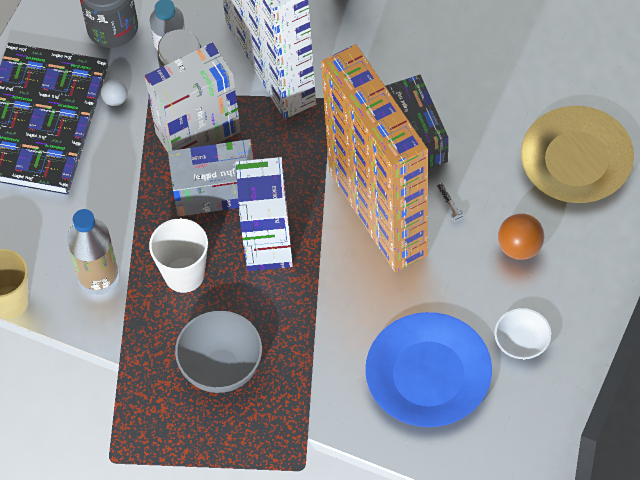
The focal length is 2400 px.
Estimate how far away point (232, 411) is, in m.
3.368
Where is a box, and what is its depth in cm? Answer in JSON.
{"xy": [376, 157], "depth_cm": 324.5}
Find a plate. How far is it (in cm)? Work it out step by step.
Location: (577, 154)
Edges: (521, 154), (633, 154)
Apparent size = 633 - 521 = 112 px
Physical size ≈ 16.4 cm
Distance from the camera = focal length · physical size / apparent size = 2400 · 16.4 / 112 = 351.4 cm
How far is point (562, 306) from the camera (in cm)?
342.6
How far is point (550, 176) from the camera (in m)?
3.520
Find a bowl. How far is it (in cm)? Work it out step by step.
Location: (218, 351)
Edges: (175, 352), (261, 352)
Apparent size = 261 - 175 = 86 px
Physical size ≈ 12.1 cm
Distance from the camera = focal length · physical size / apparent size = 2400 · 12.1 / 86 = 337.7 cm
